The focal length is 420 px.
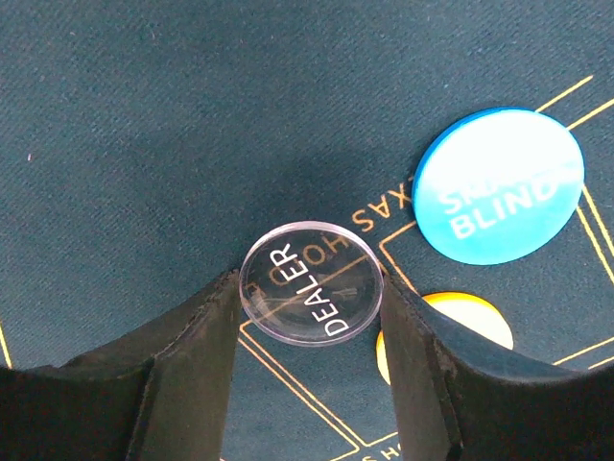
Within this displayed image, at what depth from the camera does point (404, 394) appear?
110 mm

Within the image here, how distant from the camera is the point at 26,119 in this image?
0.409ft

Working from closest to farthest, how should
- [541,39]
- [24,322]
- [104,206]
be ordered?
1. [541,39]
2. [104,206]
3. [24,322]

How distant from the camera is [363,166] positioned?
0.416ft

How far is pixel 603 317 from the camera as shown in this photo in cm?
15.0

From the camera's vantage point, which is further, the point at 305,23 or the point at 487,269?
the point at 487,269

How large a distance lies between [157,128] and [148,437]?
87mm

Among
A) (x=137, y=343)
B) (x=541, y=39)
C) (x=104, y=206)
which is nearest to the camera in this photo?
(x=137, y=343)

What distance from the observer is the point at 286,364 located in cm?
16.7

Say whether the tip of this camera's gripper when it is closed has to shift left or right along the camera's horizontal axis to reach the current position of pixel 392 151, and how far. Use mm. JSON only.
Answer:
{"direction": "right", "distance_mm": 25}

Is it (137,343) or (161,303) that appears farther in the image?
(161,303)

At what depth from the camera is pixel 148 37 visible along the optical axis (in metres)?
0.11

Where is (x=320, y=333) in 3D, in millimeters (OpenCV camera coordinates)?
(5, 39, 156)

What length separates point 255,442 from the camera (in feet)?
0.63

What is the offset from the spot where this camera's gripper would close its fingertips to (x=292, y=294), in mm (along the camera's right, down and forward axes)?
(-6, 4, -1)

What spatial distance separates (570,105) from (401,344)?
83 millimetres

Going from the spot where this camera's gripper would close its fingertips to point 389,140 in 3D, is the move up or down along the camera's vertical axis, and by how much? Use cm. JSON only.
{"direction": "up", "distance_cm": 4.6}

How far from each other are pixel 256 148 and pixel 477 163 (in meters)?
0.07

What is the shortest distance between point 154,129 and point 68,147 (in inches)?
1.12

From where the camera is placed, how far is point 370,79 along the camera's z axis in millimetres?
115

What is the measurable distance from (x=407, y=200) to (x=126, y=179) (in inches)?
3.52

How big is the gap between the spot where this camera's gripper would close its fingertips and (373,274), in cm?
2.3

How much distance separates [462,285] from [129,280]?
120mm

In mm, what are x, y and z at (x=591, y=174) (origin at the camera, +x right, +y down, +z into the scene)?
(88, -17, 125)

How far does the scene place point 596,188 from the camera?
0.13 meters

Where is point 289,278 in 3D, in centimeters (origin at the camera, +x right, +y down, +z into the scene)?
(-0.6, 1.7, 14.5)

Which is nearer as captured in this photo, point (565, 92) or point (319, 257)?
point (565, 92)
